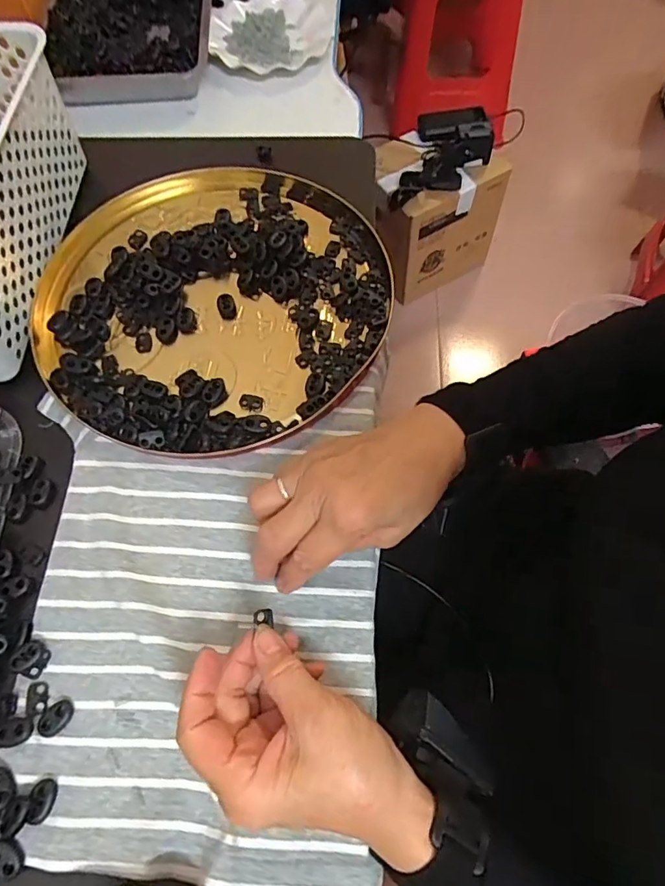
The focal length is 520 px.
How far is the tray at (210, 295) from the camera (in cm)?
43.5
